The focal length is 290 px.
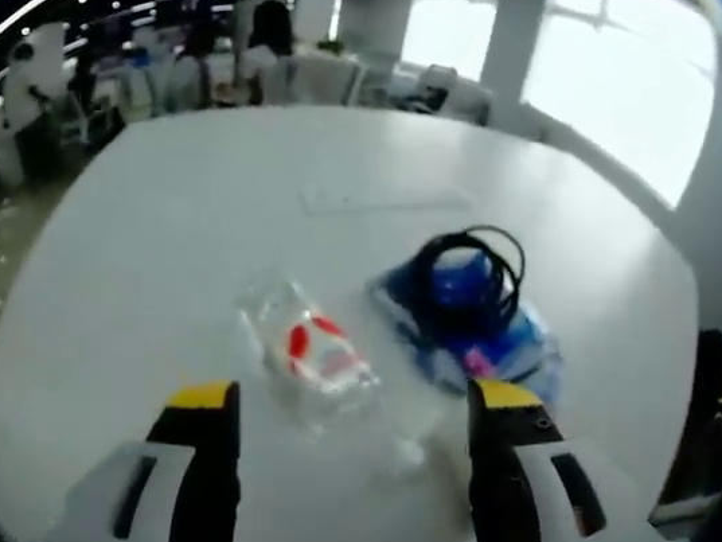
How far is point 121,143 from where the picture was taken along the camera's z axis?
1.522ft

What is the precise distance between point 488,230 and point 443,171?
0.199m

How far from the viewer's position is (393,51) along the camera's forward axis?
139.72 inches

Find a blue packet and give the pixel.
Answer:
(522,349)

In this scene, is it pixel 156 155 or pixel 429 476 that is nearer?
pixel 429 476

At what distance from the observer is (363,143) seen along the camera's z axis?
0.578m

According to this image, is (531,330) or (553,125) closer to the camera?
(531,330)

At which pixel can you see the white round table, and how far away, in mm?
(148, 257), 249 mm

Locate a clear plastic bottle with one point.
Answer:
(312, 353)

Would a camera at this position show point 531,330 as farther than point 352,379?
Yes

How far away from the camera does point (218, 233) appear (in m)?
0.296

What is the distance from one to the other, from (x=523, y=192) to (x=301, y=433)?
0.643m

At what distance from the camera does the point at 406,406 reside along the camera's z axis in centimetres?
19.7

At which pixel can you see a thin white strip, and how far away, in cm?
[385, 198], 41.1 cm

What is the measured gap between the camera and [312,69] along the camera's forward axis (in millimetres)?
1040

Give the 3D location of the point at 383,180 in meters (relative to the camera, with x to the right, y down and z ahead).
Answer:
(0.038, -0.148, 0.455)

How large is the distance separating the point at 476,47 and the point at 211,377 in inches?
144.83

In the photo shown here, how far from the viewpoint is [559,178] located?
2.613 ft

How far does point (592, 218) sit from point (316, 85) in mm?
1217

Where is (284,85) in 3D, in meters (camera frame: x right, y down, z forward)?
(-0.337, -0.834, 1.055)

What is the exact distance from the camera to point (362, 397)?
19.7 cm
